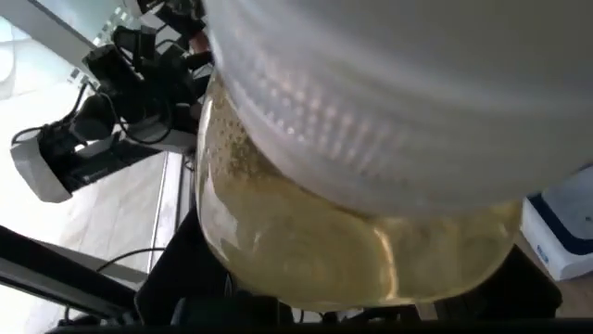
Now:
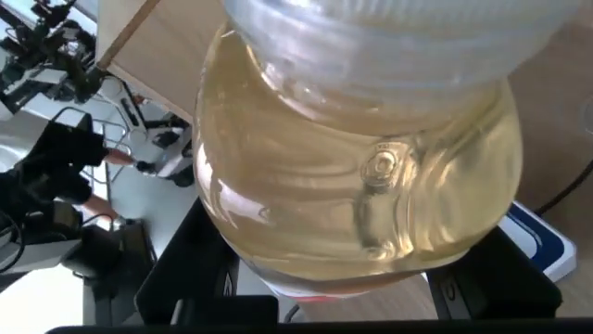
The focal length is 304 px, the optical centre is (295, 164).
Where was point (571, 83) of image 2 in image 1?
out of view
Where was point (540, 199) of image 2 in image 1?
out of view
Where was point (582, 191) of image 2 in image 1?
out of view
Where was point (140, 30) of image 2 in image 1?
out of view
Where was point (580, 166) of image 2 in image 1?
out of view
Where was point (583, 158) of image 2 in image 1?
out of view
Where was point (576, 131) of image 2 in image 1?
out of view
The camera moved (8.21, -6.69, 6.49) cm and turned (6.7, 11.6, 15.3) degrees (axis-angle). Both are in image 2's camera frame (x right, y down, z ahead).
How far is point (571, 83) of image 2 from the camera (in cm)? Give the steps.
Match in image 1: out of view, so can't triangulate
Depth ≈ 36.2 cm
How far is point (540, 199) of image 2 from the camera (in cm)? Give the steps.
Match in image 1: out of view, so can't triangulate
Depth ≈ 32.4 cm
